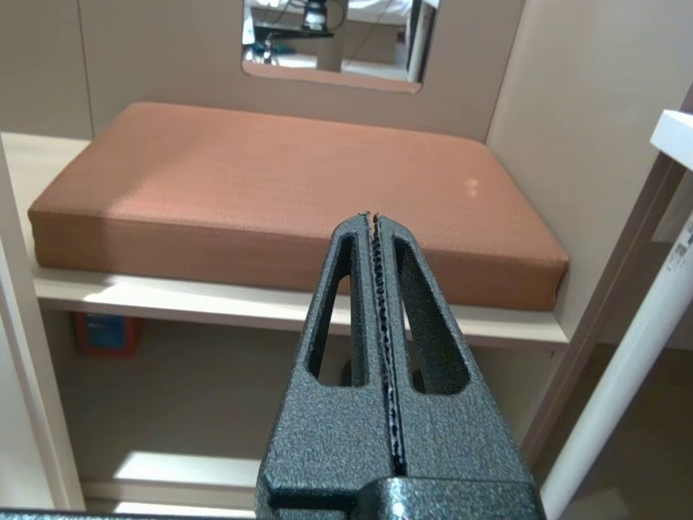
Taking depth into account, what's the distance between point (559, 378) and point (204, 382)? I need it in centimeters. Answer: 62.5
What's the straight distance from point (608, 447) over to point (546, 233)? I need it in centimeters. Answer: 61.3
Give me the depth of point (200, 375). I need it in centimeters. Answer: 99.4
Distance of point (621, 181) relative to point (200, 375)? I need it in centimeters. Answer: 78.1
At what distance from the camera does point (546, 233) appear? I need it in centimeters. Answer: 73.0
